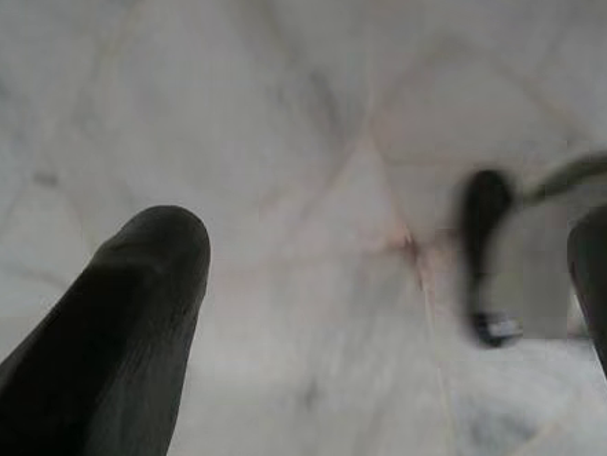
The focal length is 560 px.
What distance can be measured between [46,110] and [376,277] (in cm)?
41.8

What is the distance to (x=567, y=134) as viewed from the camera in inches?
21.38

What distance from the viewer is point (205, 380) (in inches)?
25.97

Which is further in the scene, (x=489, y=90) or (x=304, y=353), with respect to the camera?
(x=304, y=353)

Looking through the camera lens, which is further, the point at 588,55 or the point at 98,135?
the point at 98,135

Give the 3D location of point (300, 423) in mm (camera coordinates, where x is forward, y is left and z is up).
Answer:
(643, 2, -221)

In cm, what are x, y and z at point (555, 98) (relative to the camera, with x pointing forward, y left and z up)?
(54.1, -25.5, 13.1)

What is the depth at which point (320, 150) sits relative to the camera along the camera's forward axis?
0.598m

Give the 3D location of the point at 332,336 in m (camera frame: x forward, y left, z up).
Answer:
(0.622, -0.033, -0.120)

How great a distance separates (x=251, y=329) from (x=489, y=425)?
0.922 feet

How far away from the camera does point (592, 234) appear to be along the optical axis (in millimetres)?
93

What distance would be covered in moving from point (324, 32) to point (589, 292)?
53.2 cm

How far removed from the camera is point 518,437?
59.4 cm

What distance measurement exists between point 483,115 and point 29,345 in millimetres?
551

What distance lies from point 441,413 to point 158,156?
421 mm

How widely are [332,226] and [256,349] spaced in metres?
0.165

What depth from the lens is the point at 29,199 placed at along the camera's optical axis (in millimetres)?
675

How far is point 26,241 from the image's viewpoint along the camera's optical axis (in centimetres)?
68.4

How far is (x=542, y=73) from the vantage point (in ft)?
1.771

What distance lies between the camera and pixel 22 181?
67.4 cm
